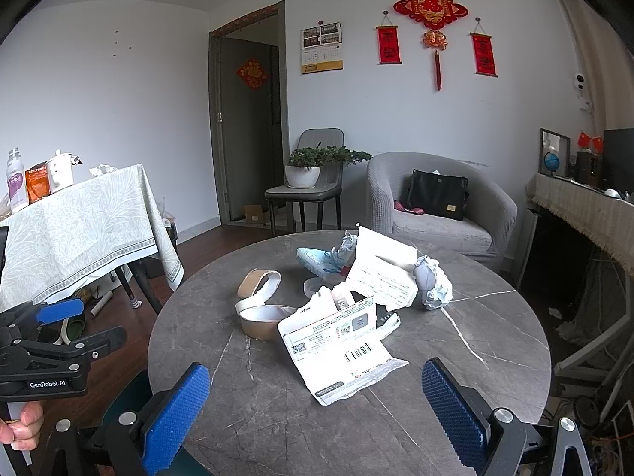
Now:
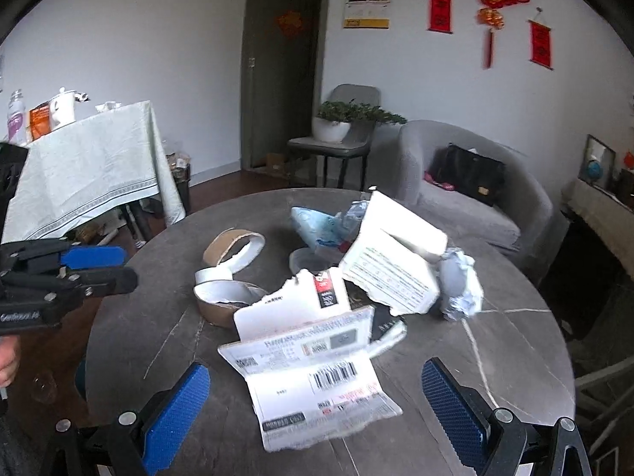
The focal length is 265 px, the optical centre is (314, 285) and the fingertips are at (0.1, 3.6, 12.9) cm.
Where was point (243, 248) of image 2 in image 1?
[265, 284]
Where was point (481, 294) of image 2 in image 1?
[450, 286]
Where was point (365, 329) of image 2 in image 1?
[373, 314]
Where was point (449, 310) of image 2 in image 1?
[428, 301]
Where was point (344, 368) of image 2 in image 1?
[363, 347]
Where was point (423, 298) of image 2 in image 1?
[407, 296]
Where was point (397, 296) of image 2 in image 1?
[388, 297]
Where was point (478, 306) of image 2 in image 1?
[450, 295]
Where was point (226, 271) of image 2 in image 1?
[259, 300]
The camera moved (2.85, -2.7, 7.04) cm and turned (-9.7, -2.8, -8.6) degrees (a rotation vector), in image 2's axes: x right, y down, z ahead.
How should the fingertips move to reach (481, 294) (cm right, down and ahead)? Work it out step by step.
Match in image 1: (450, 286)
Lens distortion: large, but it mostly cancels out here
Without the rotation = (450, 286) rotated by (9.7, 2.8, 8.6) degrees = (470, 263)
Parallax in y = 263 − 294 = -31 px
Pixels from centre = 263 − 285 = -22 px
Depth = (focal length × move down − pixels from centre × move ahead) / parallax = (265 × (-2.7) − (-22) × 7.04) / (-31) = (-715.5 − (-154.88)) / (-31) = -560.62 / (-31) = 18.1 cm
Right of the camera ≈ 13.3 cm
Down from the camera ≈ 0.7 cm
From the fingertips = (right, down, depth) − fingertips = (13.3, 0.7, 18.1) − (0.1, 3.6, 12.9) = (13.2, -2.9, 5.2) cm
If I closed now, would that point be between the fingertips? no
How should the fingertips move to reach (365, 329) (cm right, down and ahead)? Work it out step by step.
Match in image 1: (373, 314)
Lens distortion: small
Without the rotation = (373, 314) rotated by (9.7, 2.8, 8.6) degrees = (385, 279)
Parallax in y = 279 − 329 = -50 px
Pixels from centre = 279 − 285 = -6 px
Depth = (focal length × move down − pixels from centre × move ahead) / parallax = (265 × (-2.7) − (-6) × 7.04) / (-50) = (-715.5 − (-42.24)) / (-50) = -673.26 / (-50) = 13.5 cm
Right of the camera = (x − centre x) × depth / focal length = (365 − 314) × 13.5 / 265 = 2.6 cm
Down from the camera = (y − centre y) × depth / focal length = (329 − 285) × 13.5 / 265 = 2.2 cm
From the fingertips = (right, down, depth) − fingertips = (2.6, 2.2, 13.5) − (0.1, 3.6, 12.9) = (2.5, -1.4, 0.6) cm
If I closed now, would that point be between the fingertips? maybe
